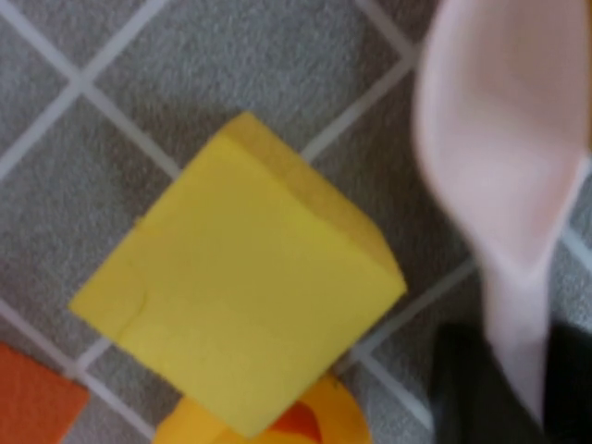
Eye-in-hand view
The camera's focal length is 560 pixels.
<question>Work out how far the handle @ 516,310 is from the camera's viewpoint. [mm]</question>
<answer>about 110 mm</answer>
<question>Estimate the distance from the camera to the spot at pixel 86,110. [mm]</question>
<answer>about 125 mm</answer>
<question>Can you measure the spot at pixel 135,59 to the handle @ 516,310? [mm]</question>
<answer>about 95 mm</answer>
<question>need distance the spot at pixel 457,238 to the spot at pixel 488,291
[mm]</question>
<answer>about 21 mm</answer>
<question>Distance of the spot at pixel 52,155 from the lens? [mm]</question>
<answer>about 128 mm</answer>
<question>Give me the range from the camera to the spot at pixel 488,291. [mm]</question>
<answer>about 112 mm</answer>
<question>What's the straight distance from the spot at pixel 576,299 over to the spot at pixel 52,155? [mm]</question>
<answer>about 126 mm</answer>
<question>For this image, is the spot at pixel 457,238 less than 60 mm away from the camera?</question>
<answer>no</answer>
